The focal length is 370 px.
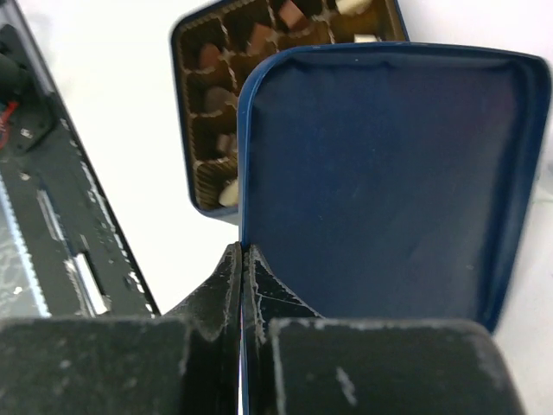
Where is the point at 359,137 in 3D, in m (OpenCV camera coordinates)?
(0.034, -0.029, 0.158)

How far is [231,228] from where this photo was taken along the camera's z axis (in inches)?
13.26

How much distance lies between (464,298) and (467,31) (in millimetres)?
217

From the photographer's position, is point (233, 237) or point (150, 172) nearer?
point (233, 237)

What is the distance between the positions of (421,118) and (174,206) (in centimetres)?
25.7

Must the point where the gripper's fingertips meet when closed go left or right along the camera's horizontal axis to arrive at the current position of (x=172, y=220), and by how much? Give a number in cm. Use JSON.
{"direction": "left", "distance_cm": 8.8}

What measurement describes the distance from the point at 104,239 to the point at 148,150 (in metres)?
0.10

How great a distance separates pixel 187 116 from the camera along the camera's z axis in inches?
12.23

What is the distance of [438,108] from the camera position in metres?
0.17

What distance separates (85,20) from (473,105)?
464 mm

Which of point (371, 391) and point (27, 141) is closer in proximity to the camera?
point (371, 391)

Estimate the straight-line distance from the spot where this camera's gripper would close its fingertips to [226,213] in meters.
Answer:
0.14

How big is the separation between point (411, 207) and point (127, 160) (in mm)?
310

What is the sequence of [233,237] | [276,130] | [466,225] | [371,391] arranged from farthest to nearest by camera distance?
[233,237] > [466,225] > [276,130] > [371,391]

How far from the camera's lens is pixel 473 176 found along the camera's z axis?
183 mm

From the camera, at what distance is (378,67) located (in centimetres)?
15.3

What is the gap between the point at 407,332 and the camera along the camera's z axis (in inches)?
1.34

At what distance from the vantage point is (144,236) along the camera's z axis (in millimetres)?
364

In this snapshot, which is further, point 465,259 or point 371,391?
point 465,259

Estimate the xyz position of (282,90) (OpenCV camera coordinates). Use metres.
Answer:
(0.002, -0.045, 0.144)

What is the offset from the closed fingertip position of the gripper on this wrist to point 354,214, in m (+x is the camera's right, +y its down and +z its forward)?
(0.047, -0.014, 0.018)

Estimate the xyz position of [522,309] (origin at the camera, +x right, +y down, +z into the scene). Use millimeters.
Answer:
(164, 69, 262)

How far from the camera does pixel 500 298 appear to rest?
0.22 meters

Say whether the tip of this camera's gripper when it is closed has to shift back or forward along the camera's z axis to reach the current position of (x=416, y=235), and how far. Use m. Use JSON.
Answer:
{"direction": "forward", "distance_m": 0.031}

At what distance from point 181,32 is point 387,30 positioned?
17.5 cm

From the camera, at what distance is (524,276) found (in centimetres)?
26.6

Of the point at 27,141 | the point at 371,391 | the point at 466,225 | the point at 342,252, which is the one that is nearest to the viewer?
the point at 371,391
